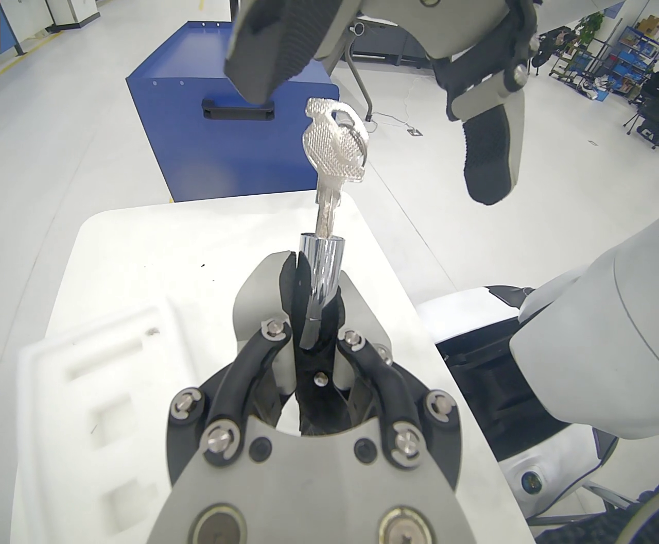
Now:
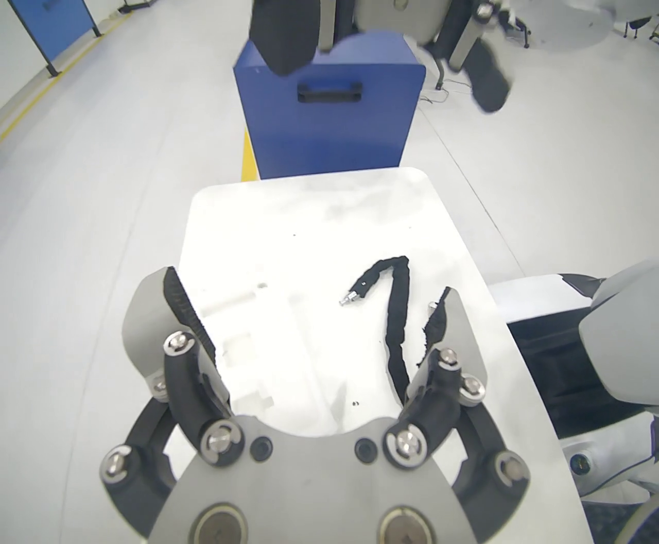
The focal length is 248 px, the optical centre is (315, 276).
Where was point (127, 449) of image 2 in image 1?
on the gripper
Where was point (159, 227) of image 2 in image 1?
[67, 260]
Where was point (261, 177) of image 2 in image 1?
[174, 200]
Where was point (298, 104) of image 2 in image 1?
[204, 121]
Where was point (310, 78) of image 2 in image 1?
[215, 93]
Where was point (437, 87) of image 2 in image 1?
[367, 119]
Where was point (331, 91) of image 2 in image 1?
[239, 108]
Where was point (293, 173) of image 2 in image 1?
[210, 195]
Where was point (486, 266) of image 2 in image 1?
[420, 282]
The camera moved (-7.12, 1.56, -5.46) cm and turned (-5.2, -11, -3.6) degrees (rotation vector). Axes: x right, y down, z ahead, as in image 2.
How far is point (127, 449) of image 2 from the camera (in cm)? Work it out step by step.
Match in image 1: it moves with the camera, so can't triangulate
Depth by eye ≈ 6.3 cm
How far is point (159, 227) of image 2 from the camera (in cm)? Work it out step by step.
Match in image 1: (67, 260)
Lens distortion: too large to triangulate
Depth by eye ≈ 136.0 cm
